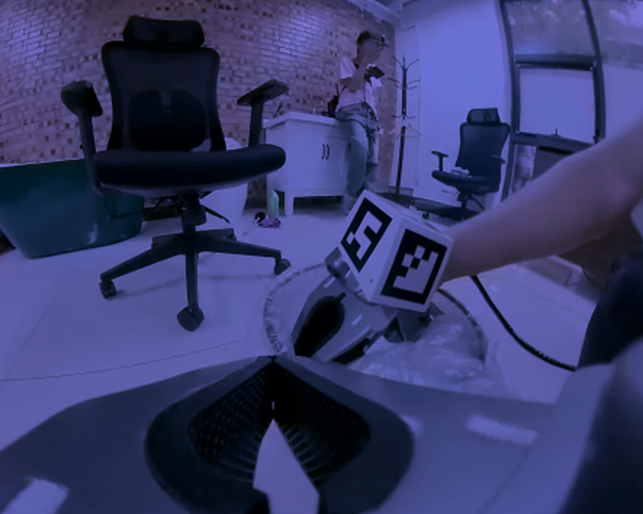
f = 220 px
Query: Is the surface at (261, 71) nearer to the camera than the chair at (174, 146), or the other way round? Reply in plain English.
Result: In this photo, of the chair at (174, 146) and the surface at (261, 71), the one closer to the camera is the chair at (174, 146).
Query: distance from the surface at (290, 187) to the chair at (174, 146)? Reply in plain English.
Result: The actual distance between the surface at (290, 187) and the chair at (174, 146) is close to 102.6 cm.
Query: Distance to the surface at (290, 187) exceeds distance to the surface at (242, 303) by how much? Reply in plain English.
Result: Measured from the camera, the surface at (290, 187) sits behind the surface at (242, 303) by 101.8 cm.
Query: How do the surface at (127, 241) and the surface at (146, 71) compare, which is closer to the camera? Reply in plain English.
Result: The surface at (127, 241) and the surface at (146, 71) differ in depth, and the closer of them is the surface at (146, 71).
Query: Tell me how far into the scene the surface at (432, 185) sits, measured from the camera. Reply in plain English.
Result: From where the picture was taken, the surface at (432, 185) is about 243.3 cm away.
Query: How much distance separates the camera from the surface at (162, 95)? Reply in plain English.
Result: Measured from the camera, the surface at (162, 95) is 59.2 cm away.
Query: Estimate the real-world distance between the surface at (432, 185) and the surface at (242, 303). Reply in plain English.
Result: Measured in 3D, the distance from the surface at (432, 185) to the surface at (242, 303) is 254.7 cm.
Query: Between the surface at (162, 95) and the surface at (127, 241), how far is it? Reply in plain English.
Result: The distance from the surface at (127, 241) to the surface at (162, 95) is 89.2 cm.
